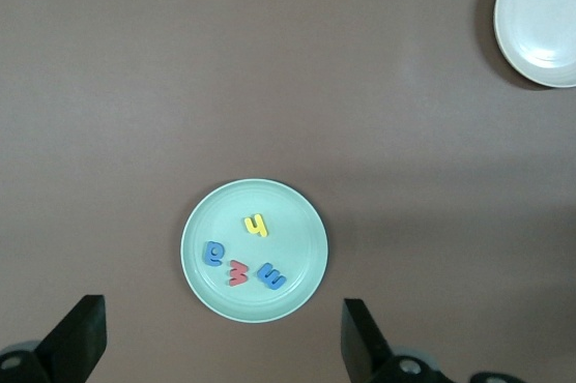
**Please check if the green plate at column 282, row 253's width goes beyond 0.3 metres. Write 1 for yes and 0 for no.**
0

